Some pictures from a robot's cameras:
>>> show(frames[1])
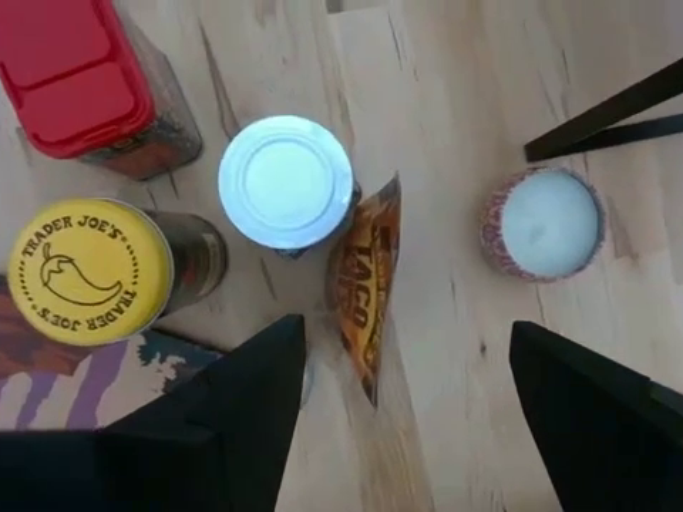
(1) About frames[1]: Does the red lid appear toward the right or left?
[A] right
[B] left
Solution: [B] left
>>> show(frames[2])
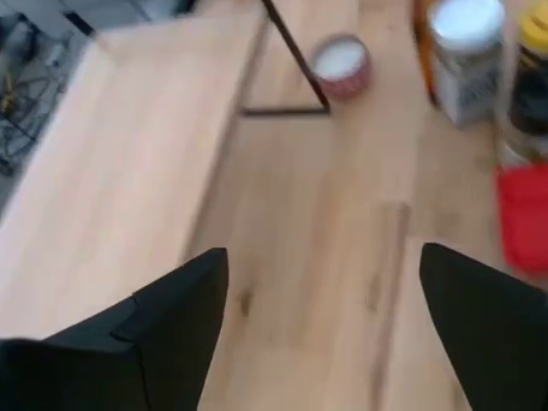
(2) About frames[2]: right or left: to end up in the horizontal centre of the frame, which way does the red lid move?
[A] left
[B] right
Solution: [A] left
